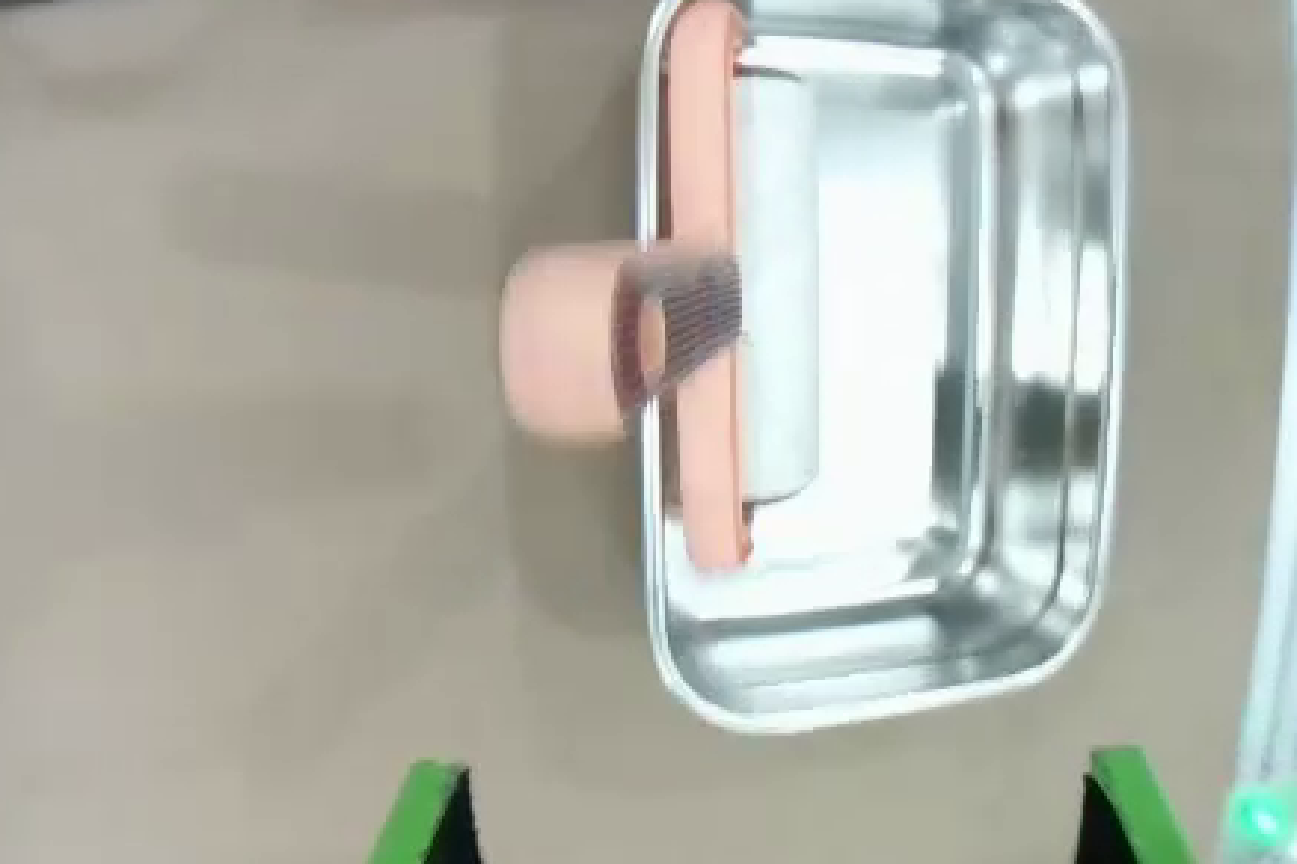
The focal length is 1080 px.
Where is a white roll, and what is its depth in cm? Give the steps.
Position in the image: (776, 102)
Opposite edges: (777, 75), (777, 500)
Apparent size = 500 - 75 = 425 px
Actual size ≈ 10.2 cm
Distance from the camera = focal length · actual size / apparent size = 1080 · 10.2 / 425 = 25.9 cm
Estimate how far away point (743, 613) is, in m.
0.312
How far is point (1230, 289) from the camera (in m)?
0.350
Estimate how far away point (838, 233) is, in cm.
30.2
